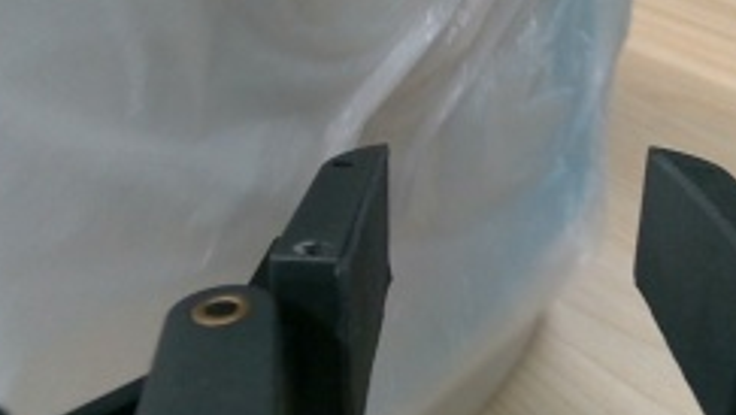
<question>Is the spot at pixel (552, 316) set back farther from the camera than the spot at pixel (622, 122)?
a) No
b) Yes</question>
<answer>a)</answer>
<question>How far is the spot at pixel (325, 243) from where the picture was taken?
a) 334 millimetres
b) 76 millimetres
c) 159 millimetres</question>
<answer>b)</answer>
<question>Find the distance between the spot at pixel (661, 374) and the camera.
a) 241 millimetres
b) 135 millimetres</question>
<answer>a)</answer>
<question>Camera-to-spot at pixel (682, 346) range?
a) 39 millimetres
b) 85 millimetres
c) 18 millimetres
d) 8 millimetres</question>
<answer>b)</answer>
<question>I want to know how far the spot at pixel (567, 237) is from the camera.
a) 157 millimetres
b) 91 millimetres</question>
<answer>a)</answer>
<question>Are the camera and the spot at pixel (619, 177) more than 200 millimetres apart?
a) Yes
b) No</question>
<answer>a)</answer>
